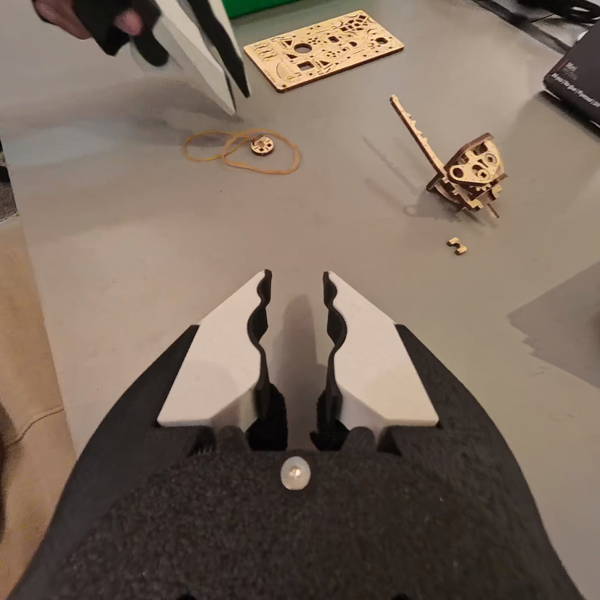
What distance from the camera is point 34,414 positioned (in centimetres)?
15.5

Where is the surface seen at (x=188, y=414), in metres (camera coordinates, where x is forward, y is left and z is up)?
(0.064, 0.029, -0.029)

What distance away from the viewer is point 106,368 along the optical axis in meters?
0.162

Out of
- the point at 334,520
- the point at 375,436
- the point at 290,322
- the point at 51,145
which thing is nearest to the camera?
the point at 334,520

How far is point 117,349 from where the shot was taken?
0.167 metres

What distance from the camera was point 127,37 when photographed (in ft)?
0.588

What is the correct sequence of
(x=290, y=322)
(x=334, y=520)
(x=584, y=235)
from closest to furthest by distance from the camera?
(x=334, y=520) → (x=290, y=322) → (x=584, y=235)

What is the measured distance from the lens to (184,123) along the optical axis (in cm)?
24.8

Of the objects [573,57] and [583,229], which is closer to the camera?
[583,229]

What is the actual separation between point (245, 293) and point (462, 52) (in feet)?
1.320

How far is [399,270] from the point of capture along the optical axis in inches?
7.48

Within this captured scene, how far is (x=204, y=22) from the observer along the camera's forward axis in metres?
0.191

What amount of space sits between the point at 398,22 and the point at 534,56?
16.3 centimetres

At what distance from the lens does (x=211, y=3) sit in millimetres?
183

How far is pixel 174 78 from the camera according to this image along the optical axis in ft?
0.895

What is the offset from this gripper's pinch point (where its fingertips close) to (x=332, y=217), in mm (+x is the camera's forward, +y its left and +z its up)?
(55, -28, 53)

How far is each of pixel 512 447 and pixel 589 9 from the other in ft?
1.695

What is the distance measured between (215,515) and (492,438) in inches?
2.44

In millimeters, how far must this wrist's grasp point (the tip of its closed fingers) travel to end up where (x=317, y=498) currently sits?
118

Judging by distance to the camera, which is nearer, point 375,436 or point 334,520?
point 334,520

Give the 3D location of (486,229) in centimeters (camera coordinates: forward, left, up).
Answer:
(20.4, -15.1, 5.7)

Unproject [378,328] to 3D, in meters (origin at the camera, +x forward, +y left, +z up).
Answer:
(0.092, -0.029, -0.010)

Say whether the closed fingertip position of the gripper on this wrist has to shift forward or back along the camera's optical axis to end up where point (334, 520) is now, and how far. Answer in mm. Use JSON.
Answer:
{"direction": "back", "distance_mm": 109}

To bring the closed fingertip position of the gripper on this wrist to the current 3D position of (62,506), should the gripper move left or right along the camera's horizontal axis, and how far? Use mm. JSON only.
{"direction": "left", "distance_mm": 45}

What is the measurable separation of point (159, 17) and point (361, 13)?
29.6 cm

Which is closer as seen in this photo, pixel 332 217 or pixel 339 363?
pixel 339 363

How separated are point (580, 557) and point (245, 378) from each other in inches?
7.91
